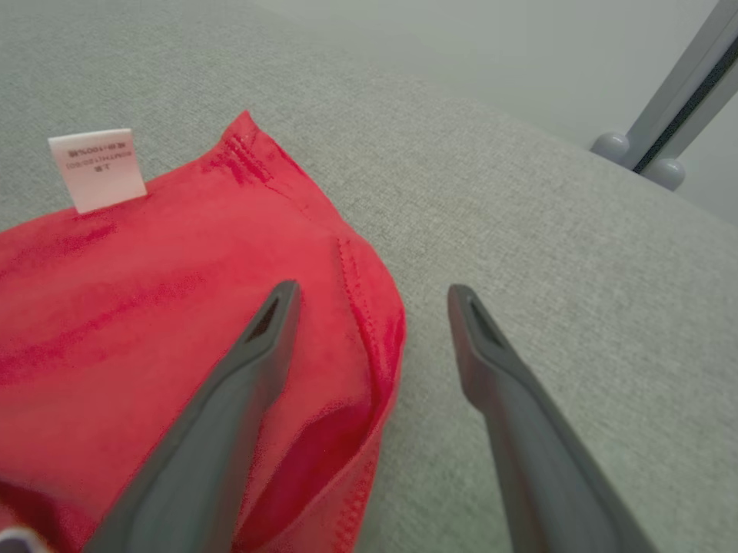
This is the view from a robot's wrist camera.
> distance the point at <369, 355> and the white care label seen at <96, 168>
I need it in inches. Digits only.
4.6
> The white care label seen at <96, 168> or the point at <428, 506>, farther from camera?
white care label seen at <96, 168>
> Does the point at <179, 446> or the point at <410, 96> sit farther from the camera?
point at <410, 96>
> Depth to the point at <187, 298>, please. I need it in inches. Digits only.
4.9
> Which sits closer to the camera, the point at <344, 95> or the point at <703, 437>, in this frame?
point at <703, 437>
> How far away from the viewer does the point at <369, 355> sit in inches? Digits only.
4.7
> how far apart the point at <344, 95> and the point at <187, 298>
I need it in inches. Digits only.
6.3
